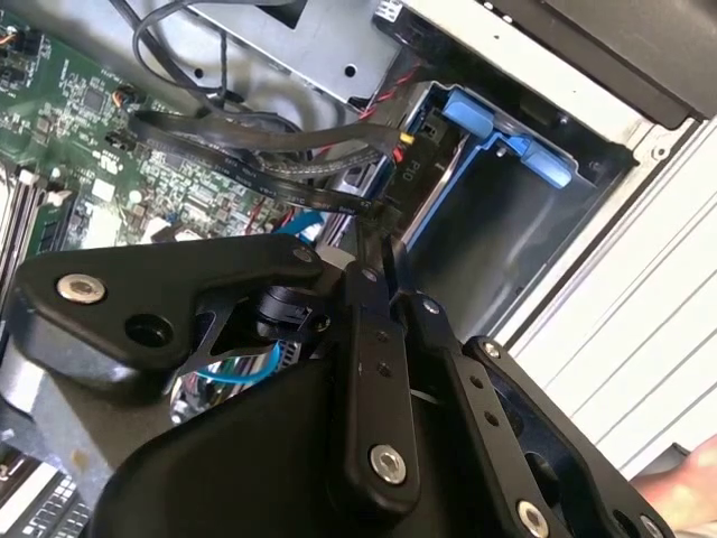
Find the depth of the point at <324, 482>.
It's roughly 2.6 inches from the lens.
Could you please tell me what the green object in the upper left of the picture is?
It is a green circuit board covered with small electronic components.
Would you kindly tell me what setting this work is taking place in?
Inside an open computer case
Q: distance between the point at <678, 204> and the point at <254, 334>?
approx 12.4 inches
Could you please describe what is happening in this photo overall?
A black mechanical gripper is reaching into an opened computer, with its tips close to a bundle of dark cables. A green circuit board is visible on one side and a drive bay with blue plastic parts on the other. Part of a keyboard and a bit of someone's skin show at the lower edges.
Measure the straight-line distance from the point at <413, 122> to the connector at <406, 157>.
That's roughly 0.5 inches.
